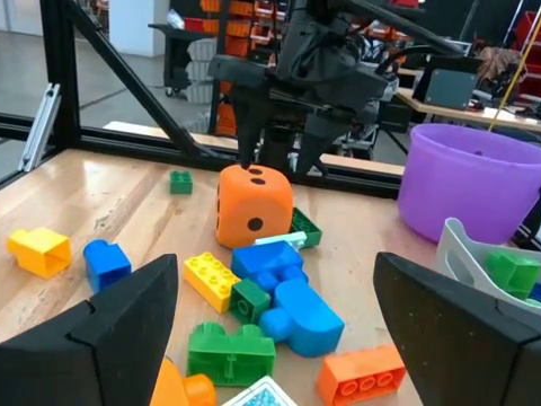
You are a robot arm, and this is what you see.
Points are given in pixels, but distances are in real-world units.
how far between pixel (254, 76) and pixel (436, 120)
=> 2.104 meters.
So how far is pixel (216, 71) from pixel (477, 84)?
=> 2.813 meters.
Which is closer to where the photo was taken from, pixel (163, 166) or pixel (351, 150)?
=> Pixel (163, 166).
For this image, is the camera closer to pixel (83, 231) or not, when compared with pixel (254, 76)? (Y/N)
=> N.
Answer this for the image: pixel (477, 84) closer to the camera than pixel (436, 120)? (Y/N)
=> N.
